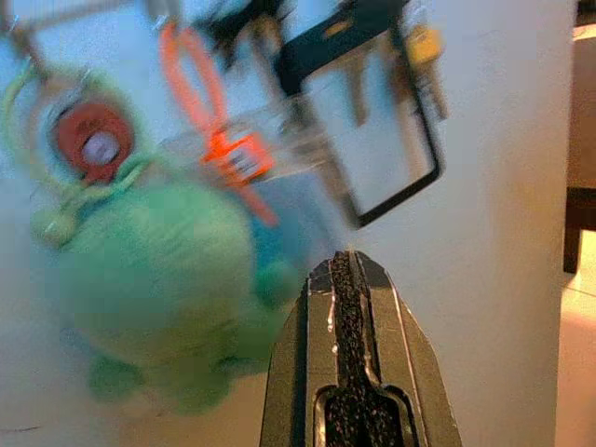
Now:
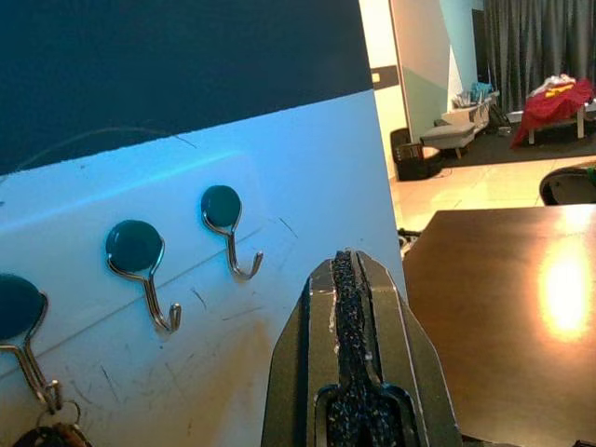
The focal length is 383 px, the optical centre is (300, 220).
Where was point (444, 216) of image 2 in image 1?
out of view
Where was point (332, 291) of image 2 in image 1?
on the gripper
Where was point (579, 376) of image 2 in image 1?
out of view
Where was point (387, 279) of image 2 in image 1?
on the gripper
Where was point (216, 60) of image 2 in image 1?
out of view
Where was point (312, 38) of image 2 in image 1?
out of view
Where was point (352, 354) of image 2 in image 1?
on the gripper
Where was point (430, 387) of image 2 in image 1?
on the gripper
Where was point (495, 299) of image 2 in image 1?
out of view
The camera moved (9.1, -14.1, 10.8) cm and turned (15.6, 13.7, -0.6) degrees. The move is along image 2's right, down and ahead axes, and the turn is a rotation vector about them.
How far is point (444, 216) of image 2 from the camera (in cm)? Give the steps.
Same point in image 1: out of view, so can't triangulate
Depth ≈ 87.8 cm
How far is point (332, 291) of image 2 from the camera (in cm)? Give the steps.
Same point in image 1: it moves with the camera, so can't triangulate
Depth ≈ 8.5 cm
